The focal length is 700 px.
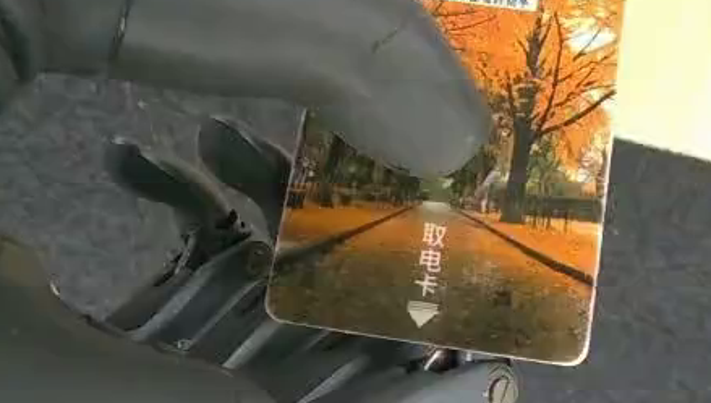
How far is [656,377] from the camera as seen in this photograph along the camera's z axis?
3.641ft

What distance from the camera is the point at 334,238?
0.123 metres

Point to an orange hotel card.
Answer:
(472, 170)

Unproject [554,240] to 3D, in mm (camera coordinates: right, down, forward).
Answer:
(34, 7, 115)

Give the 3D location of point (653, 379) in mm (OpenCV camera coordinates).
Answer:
(504, 302, 1112)

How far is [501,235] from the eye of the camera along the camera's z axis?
4.60 inches

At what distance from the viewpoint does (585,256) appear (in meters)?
0.114

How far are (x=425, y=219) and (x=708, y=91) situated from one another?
0.189 metres

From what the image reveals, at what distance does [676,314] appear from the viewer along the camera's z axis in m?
1.058

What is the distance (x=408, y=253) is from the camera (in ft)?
0.394

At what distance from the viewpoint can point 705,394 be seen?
44.25 inches

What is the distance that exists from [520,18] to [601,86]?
1.8 cm

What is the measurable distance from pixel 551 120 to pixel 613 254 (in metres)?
0.973

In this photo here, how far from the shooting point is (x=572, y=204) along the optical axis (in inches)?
4.53
